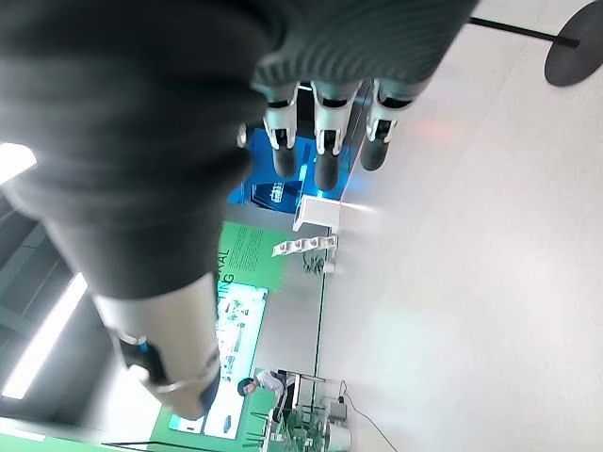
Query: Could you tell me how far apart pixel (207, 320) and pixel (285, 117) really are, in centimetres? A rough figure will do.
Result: 11 cm
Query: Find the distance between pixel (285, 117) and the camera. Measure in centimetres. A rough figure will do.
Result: 15 cm
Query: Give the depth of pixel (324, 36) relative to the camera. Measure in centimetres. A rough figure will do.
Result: 6 cm
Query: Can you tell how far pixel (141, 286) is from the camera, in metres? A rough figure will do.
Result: 0.06 m
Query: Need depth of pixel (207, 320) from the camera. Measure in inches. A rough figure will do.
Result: 3 in
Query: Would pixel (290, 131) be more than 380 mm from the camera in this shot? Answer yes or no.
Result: No
